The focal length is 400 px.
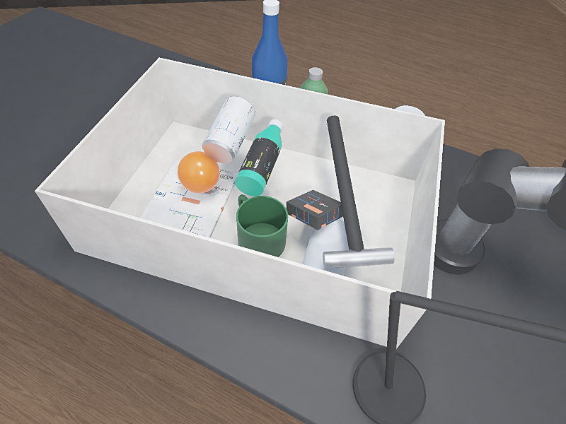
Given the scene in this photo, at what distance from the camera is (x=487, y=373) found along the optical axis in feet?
2.116

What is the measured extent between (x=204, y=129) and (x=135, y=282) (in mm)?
420

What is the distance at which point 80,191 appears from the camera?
0.712 metres

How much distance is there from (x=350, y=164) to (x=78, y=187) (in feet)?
1.832

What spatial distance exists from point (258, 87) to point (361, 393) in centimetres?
60.2

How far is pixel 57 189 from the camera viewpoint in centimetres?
65.6

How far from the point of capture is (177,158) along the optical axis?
2.975ft

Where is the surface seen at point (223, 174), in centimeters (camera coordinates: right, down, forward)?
(-12.9, -8.2, 87.0)

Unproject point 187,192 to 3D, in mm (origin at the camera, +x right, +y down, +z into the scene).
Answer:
(-197, -40, 833)

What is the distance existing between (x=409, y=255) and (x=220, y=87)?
52.0cm

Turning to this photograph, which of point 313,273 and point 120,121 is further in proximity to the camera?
point 120,121

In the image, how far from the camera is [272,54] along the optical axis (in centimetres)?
80.9

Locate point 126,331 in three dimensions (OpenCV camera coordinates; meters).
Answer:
(-0.506, 0.387, 1.299)

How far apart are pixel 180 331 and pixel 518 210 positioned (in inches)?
28.75

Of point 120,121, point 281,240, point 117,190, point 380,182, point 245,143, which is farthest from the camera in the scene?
point 245,143

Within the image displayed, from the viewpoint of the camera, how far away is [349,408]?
603 mm

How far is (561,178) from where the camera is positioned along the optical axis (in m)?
0.556

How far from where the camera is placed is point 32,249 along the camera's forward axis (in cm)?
74.7

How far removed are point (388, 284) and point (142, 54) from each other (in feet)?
3.108

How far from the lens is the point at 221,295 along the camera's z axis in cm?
70.2

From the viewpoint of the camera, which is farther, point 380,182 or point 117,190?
point 380,182

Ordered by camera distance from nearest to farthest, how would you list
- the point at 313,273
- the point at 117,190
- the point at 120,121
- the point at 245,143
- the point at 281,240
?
the point at 313,273 < the point at 281,240 < the point at 120,121 < the point at 117,190 < the point at 245,143
